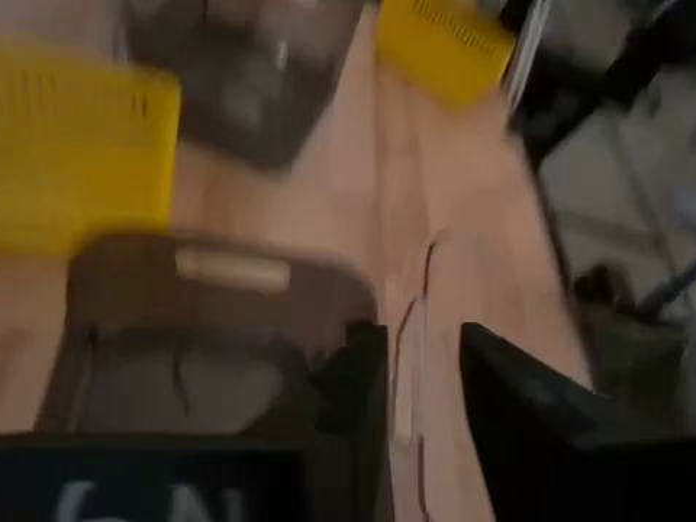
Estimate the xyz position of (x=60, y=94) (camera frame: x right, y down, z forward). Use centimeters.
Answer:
(-17.5, -10.2, 30.2)

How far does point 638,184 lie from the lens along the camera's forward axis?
2.587m

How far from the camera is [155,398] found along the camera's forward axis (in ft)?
0.863

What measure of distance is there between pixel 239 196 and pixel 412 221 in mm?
152

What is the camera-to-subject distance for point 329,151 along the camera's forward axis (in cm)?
42.4

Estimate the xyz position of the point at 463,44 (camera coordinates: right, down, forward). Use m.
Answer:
(0.132, -0.247, 0.525)

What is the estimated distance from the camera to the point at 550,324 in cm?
42.3

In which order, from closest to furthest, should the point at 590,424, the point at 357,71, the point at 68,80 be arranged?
1. the point at 590,424
2. the point at 68,80
3. the point at 357,71

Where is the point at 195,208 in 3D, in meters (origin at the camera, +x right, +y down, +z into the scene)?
(-0.106, -0.037, 0.338)

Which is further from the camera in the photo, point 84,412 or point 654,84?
point 654,84

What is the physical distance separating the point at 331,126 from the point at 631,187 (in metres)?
2.703

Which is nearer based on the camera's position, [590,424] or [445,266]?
[590,424]

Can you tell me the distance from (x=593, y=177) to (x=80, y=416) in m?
2.729

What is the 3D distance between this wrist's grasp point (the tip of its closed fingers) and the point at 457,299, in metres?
0.294

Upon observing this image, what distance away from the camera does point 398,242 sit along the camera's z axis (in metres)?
0.399

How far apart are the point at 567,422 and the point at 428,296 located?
323 mm

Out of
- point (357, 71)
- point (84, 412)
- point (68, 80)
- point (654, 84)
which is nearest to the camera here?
point (84, 412)

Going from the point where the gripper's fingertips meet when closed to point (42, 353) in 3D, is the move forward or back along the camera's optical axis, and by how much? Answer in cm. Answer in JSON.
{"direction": "forward", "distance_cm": 14.6}

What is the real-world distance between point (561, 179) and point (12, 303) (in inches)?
97.48

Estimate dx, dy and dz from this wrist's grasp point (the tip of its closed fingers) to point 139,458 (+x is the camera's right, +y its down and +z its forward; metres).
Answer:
(-0.034, -0.006, -0.073)

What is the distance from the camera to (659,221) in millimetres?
2414

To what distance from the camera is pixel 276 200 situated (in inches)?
14.55

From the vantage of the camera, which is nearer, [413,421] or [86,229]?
[86,229]

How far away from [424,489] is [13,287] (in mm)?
264

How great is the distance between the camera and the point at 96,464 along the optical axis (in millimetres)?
35

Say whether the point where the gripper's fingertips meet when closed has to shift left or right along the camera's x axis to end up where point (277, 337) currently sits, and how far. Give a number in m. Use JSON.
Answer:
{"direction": "left", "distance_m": 0.062}

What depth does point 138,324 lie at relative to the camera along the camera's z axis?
276 mm
